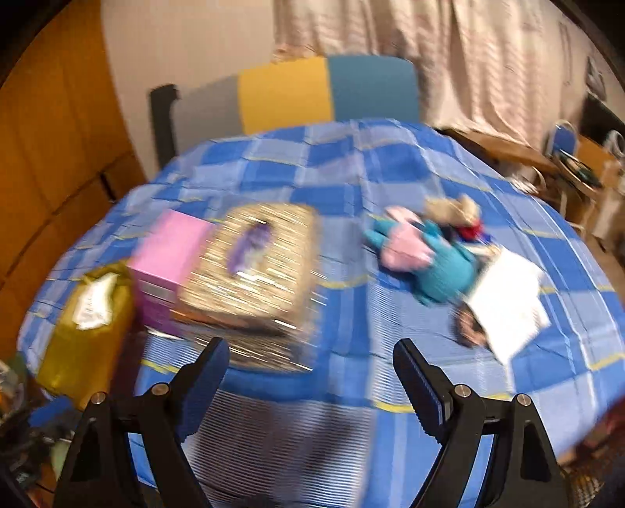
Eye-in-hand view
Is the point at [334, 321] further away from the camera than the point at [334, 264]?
no

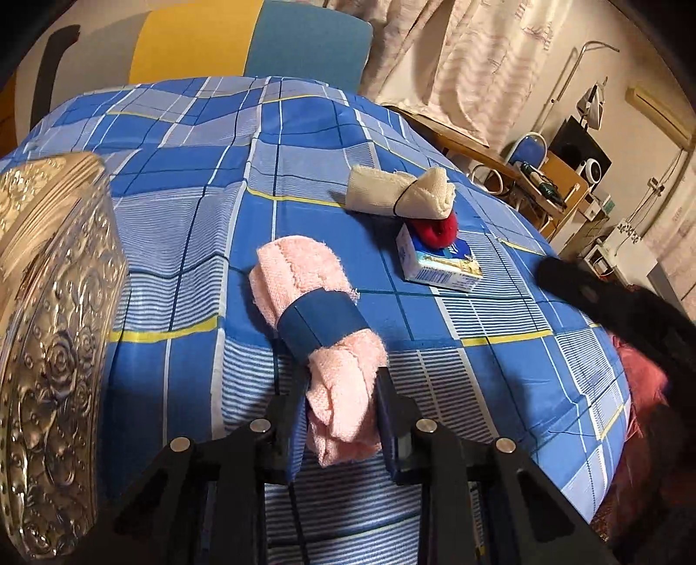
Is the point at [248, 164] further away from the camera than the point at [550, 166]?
no

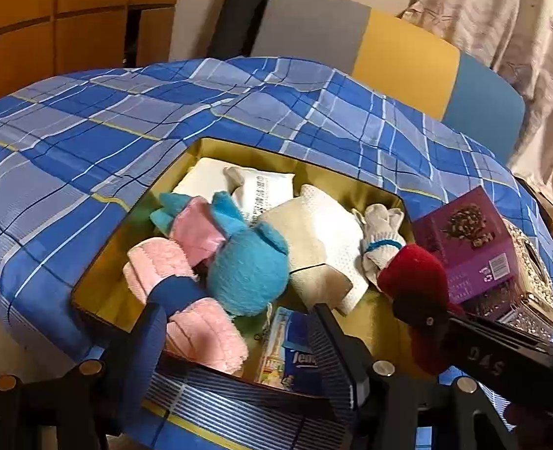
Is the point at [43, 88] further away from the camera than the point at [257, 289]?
yes

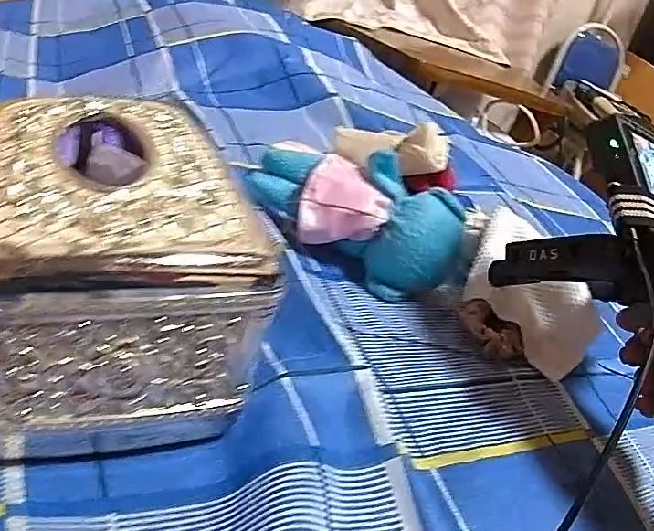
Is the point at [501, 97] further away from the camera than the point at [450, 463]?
yes

